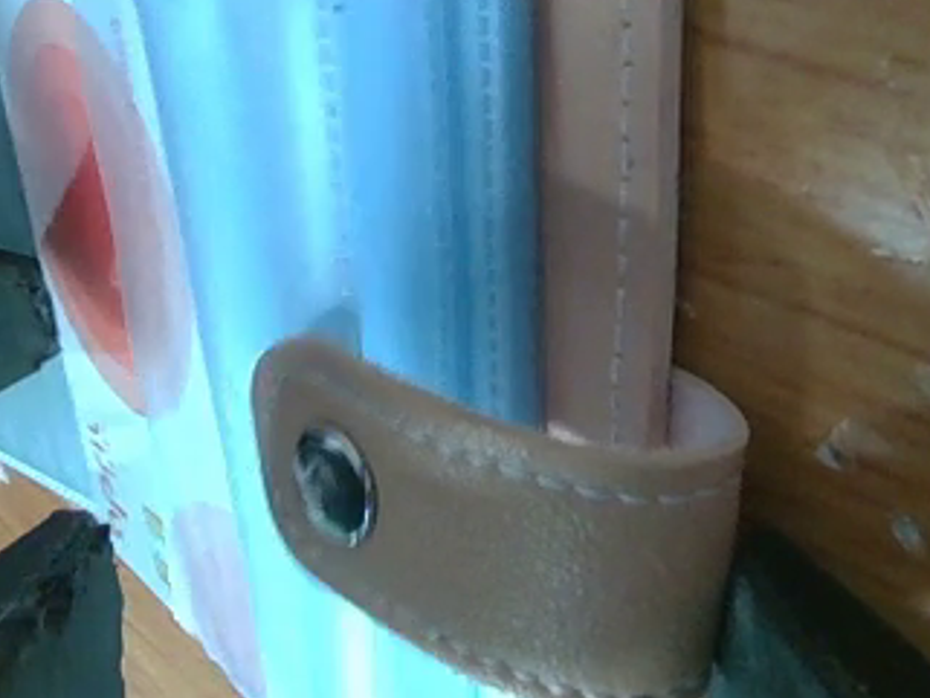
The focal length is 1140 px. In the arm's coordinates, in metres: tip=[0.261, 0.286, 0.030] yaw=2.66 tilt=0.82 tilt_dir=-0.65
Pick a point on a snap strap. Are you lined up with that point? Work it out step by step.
Snap strap: pixel (499, 519)
Going straight down, the gripper lands at: (427, 568)
Error right in the image ≈ 0.013 m
Error up in the image ≈ 0.016 m
Image right, in the arm's axes = (cos(yaw), sin(yaw)) = (cos(2.66), sin(2.66)) = (-0.886, 0.463)
Image up, in the arm's axes = (-sin(yaw), cos(yaw)) = (-0.463, -0.886)
Move = error right × image right + error up × image up = 0.013 × (-0.886, 0.463) + 0.016 × (-0.463, -0.886) = (-0.019, -0.008) m
New position = tip + move = (0.261, 0.286) + (-0.019, -0.008) = (0.242, 0.278) m
Distance to move = √((-0.019)² + (-0.008)²) = 0.021 m
Lined up (within 0.02 m)? 0.021 ≥ 0.02, so no
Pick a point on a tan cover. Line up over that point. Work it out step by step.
Tan cover: pixel (601, 160)
Going straight down, the gripper lands at: (427, 568)
Error right in the image ≈ 0.007 m
Error up in the image ≈ 0.035 m
Image right, in the arm's axes = (cos(yaw), sin(yaw)) = (cos(2.66), sin(2.66)) = (-0.886, 0.463)
Image up, in the arm's axes = (-sin(yaw), cos(yaw)) = (-0.463, -0.886)
Move = error right × image right + error up × image up = 0.007 × (-0.886, 0.463) + 0.035 × (-0.463, -0.886) = (-0.022, -0.028) m
New position = tip + move = (0.261, 0.286) + (-0.022, -0.028) = (0.239, 0.258) m
Distance to move = √((-0.022)² + (-0.028)²) = 0.036 m
Lined up before the move (within 0.02 m)? 0.036 ≥ 0.02, so no
